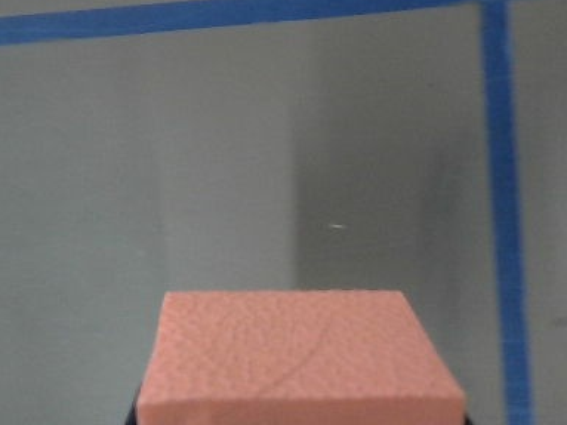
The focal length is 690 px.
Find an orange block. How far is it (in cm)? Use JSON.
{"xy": [289, 405], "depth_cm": 11.9}
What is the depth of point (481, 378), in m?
0.249
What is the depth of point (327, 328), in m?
0.144
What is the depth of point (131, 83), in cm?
24.7
